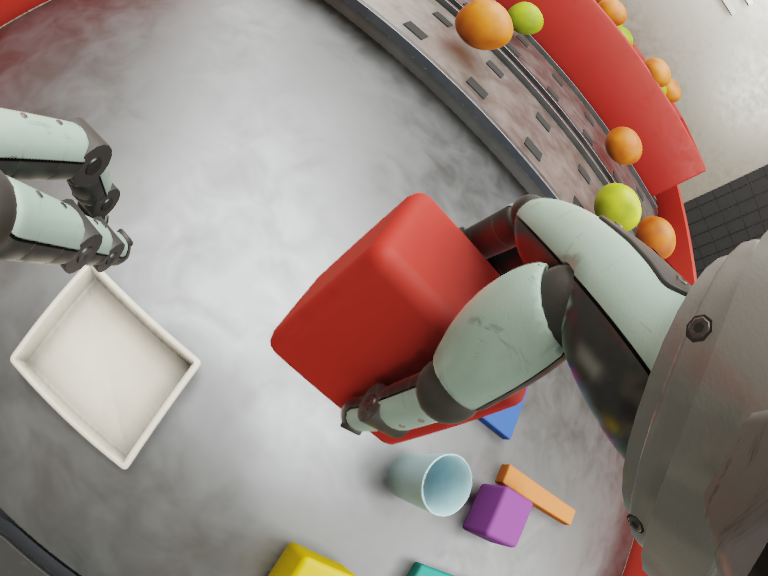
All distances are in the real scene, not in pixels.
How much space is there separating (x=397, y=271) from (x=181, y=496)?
1.050 ft

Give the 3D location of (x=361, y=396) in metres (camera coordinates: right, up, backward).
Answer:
(-0.008, -0.039, -0.129)

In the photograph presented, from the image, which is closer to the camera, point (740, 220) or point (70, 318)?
point (70, 318)

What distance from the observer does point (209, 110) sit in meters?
0.389

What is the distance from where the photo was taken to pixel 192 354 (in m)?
0.285

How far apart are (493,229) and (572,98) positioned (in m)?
1.243

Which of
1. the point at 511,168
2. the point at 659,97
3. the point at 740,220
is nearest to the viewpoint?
the point at 511,168

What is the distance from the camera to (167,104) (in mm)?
360

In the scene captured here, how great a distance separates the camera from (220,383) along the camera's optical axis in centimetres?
32.0

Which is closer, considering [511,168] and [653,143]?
[511,168]

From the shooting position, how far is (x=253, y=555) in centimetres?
28.0

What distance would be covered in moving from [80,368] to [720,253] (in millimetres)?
4055

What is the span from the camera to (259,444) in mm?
322

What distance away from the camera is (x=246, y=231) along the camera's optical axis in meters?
0.377

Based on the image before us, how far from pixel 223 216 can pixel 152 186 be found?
0.088m

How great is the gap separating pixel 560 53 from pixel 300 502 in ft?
4.570

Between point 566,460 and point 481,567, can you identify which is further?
point 566,460

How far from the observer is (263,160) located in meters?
0.411

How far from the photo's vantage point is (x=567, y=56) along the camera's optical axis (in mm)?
985

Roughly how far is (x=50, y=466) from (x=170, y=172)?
1.059 feet

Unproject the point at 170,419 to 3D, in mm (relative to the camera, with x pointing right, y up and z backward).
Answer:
(-194, -120, -285)

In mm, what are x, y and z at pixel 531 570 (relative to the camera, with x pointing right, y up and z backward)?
(237, -453, -442)

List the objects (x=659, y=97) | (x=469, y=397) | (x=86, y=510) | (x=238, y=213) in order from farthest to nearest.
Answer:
(x=659, y=97) → (x=238, y=213) → (x=86, y=510) → (x=469, y=397)
